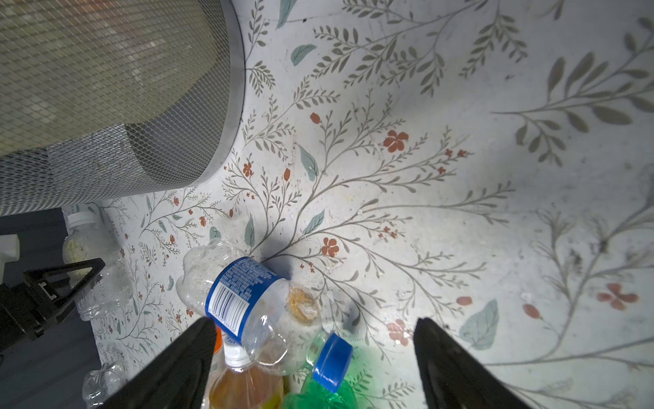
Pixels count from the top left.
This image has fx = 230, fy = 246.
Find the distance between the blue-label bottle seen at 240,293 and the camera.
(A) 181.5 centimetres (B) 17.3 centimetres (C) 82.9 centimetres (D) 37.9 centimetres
(B)
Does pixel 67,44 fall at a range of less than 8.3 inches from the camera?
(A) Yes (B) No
(A)
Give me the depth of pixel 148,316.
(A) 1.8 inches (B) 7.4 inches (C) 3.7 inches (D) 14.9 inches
(D)
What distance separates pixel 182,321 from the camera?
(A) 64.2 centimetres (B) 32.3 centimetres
(B)
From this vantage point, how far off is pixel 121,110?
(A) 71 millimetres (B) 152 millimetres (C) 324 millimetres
(B)
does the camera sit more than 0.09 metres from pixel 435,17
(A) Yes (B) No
(A)
